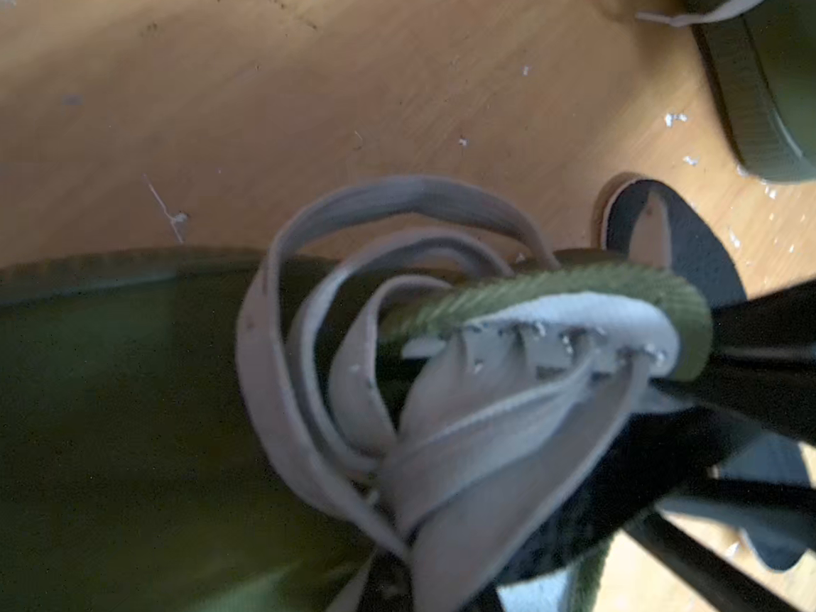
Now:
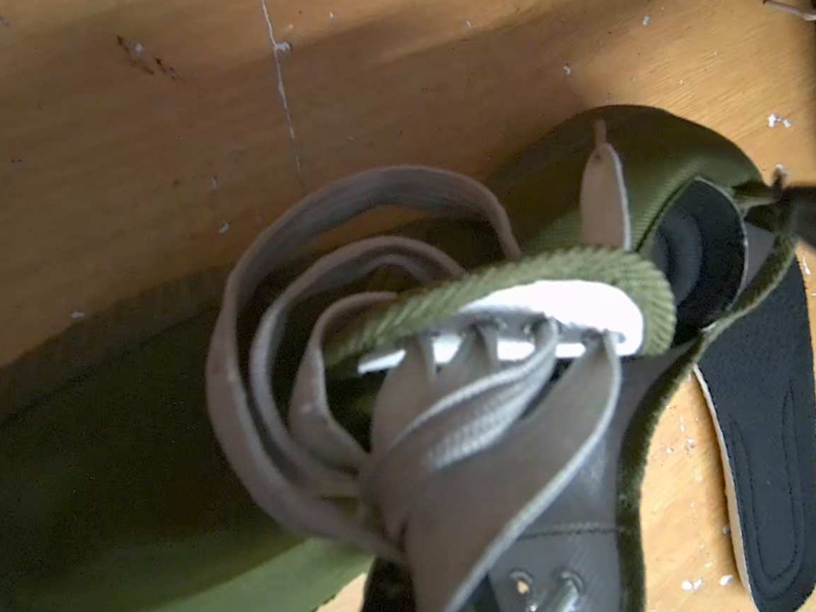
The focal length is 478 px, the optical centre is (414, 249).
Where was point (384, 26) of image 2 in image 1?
[274, 164]
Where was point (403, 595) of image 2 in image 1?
on the gripper
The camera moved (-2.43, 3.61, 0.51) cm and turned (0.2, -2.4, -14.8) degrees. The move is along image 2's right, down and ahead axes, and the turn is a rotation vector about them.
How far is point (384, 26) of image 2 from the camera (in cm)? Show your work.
Same point in image 1: (274, 164)
Lens distortion: small, but non-square pixels can throw off triangulation
Depth by eye ~ 17.5 cm
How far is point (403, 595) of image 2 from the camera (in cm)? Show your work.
Same point in image 1: it moves with the camera, so can't triangulate
Depth by eye ~ 7.0 cm
